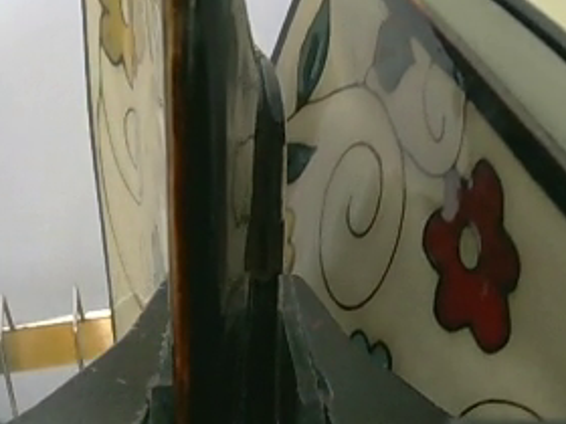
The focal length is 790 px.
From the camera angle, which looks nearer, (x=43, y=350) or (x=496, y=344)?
(x=496, y=344)

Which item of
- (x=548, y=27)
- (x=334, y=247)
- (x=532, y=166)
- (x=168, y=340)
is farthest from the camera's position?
(x=334, y=247)

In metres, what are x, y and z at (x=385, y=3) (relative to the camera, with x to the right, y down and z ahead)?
(0.026, -0.054, 0.205)

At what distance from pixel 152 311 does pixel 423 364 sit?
0.08 m

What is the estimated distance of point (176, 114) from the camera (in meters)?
0.08

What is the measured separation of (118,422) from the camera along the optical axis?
8.1 cm

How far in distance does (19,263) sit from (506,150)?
1.331 feet

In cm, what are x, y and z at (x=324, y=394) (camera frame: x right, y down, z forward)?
(0.5, 2.0, 8.9)

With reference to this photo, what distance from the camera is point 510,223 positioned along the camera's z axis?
148mm

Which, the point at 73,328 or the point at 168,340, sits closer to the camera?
the point at 168,340

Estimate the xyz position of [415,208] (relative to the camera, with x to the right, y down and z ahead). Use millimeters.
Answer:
(31, -1, 186)

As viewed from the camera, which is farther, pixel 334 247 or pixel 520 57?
pixel 334 247

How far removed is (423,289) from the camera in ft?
0.59

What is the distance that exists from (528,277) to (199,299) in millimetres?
77

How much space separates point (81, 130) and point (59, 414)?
37.2cm

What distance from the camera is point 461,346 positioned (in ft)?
0.54

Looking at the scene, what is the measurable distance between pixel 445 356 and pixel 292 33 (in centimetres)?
13.5

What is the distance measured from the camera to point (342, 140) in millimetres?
231

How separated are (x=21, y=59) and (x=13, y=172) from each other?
74 millimetres

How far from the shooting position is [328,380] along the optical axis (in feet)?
0.31

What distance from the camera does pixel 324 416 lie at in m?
0.08

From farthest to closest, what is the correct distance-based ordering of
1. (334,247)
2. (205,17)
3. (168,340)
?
(334,247) → (168,340) → (205,17)

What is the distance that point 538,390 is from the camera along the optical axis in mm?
140
